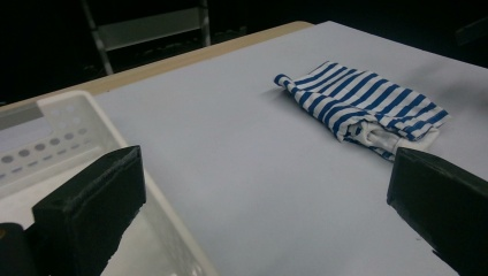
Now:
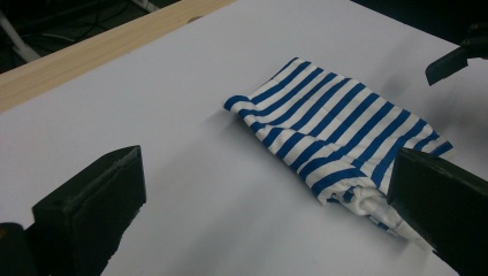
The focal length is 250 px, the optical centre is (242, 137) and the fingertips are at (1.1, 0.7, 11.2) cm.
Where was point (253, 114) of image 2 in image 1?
[294, 85]
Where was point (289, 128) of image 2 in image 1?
[317, 92]
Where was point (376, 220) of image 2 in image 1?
[380, 149]
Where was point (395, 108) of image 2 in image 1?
[400, 88]
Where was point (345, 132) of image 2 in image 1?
[362, 103]
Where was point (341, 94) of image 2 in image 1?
[358, 80]
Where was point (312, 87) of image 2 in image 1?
[338, 77]
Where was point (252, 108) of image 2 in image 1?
[293, 83]
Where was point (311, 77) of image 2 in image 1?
[338, 72]
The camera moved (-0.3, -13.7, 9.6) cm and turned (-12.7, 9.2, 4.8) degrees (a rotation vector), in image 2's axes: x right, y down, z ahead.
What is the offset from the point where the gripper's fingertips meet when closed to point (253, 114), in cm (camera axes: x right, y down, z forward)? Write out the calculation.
Match in image 1: (294, 85)
Lens distortion: small
Corrected for the turn = (294, 85) rotated by (12.7, -9.2, -4.8) degrees = (248, 22)
Shift in y = 22 - 114 = -92 px
Pixels from centre = 22 - 137 = -115 px
Depth = (focal length × move down - pixels from centre × move ahead) / shift = (250 × (-13.7) - (-115) × 9.6) / (-92) = (-3425 - (-1104)) / (-92) = -2321 / (-92) = 25.2 cm
Right of the camera = (x - centre x) × depth / focal length = (253 - 242) × 25.2 / 250 = 1.1 cm
Down from the camera = (y - centre y) × depth / focal length = (114 - 137) × 25.2 / 250 = -2.3 cm
Offset = (right, down, depth) - fingertips = (1.1, -2.3, 25.2) - (1.1, 0.7, 11.2) = (0.0, -3.0, 14.0) cm
Between the fingers? no
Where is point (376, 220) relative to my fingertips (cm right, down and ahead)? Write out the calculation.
Match in image 1: (380, 149)
Lens distortion: small
Corrected for the turn = (380, 149) rotated by (12.7, -9.2, -4.8) degrees = (332, 85)
Shift in y = 85 - 220 = -135 px
Pixels from centre = 85 - 137 = -52 px
Depth = (focal length × move down - pixels from centre × move ahead) / shift = (250 × (-13.7) - (-52) × 9.6) / (-135) = (-3425 - (-499.2)) / (-135) = -2925.8 / (-135) = 21.7 cm
Right of the camera = (x - centre x) × depth / focal length = (376 - 242) × 21.7 / 250 = 11.6 cm
Down from the camera = (y - centre y) × depth / focal length = (220 - 137) × 21.7 / 250 = 7.2 cm
Offset = (right, down, depth) - fingertips = (11.6, 7.2, 21.7) - (1.1, 0.7, 11.2) = (10.5, 6.5, 10.5) cm
Between the fingers? no
